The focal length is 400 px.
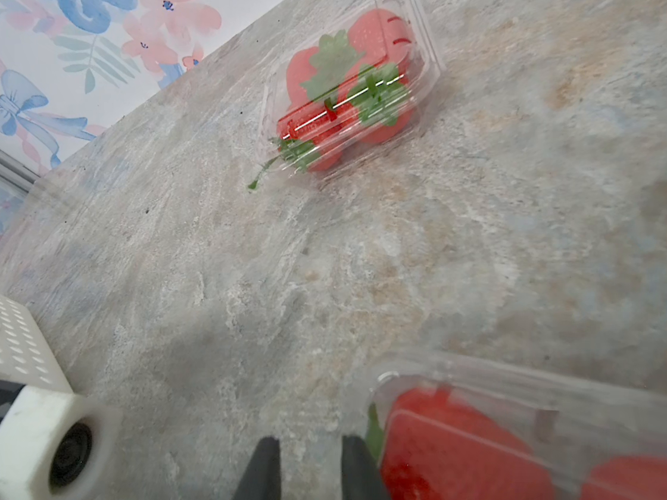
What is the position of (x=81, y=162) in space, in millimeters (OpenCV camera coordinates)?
(-354, -115, 542)

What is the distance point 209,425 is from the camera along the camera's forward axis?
190 millimetres

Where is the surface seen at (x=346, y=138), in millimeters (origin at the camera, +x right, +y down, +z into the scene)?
(6, -52, 198)

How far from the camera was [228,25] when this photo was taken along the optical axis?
480 mm

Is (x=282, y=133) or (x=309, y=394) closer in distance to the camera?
(x=309, y=394)

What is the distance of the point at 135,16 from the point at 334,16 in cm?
29.9

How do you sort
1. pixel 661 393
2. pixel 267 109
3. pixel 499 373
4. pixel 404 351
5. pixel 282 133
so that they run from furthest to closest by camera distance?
1. pixel 267 109
2. pixel 282 133
3. pixel 404 351
4. pixel 499 373
5. pixel 661 393

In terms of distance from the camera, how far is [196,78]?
1.471 feet

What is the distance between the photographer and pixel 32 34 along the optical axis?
0.499m

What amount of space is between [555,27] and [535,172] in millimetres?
82

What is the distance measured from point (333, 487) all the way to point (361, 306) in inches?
2.55

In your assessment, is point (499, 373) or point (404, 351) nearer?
point (499, 373)

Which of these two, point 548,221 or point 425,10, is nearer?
point 548,221

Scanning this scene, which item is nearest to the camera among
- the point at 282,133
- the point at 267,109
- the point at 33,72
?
the point at 282,133

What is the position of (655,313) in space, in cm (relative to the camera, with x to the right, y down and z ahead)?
(9.3, 1.7, 12.1)

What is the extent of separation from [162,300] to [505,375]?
0.702 ft

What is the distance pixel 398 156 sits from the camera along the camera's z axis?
21.0cm

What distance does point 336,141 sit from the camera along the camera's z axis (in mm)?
199

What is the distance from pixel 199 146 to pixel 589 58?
294 mm

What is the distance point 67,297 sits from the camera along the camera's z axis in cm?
34.4

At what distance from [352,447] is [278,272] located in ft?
0.440

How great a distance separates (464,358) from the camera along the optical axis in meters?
0.143

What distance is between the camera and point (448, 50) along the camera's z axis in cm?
23.0
